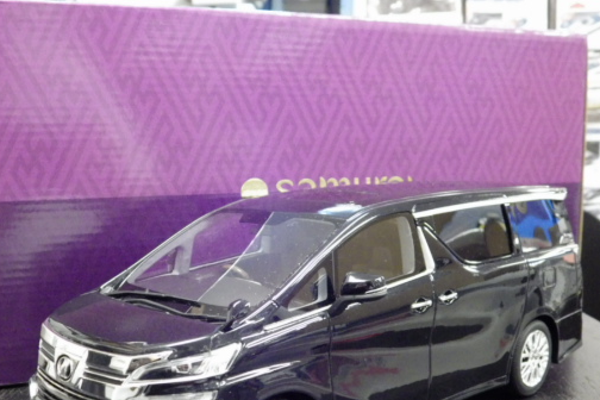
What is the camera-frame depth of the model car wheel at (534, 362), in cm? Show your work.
Opposite edges: (540, 328), (529, 388)
Actual size across the view ≈ 2.9 cm
Size in the image = sqrt((540 - 529)^2 + (388 - 328)^2) = 61 px
Focal length ≈ 750 px
Depth = focal length * actual size / size in the image = 750 * 2.9 / 61 = 35.7 cm
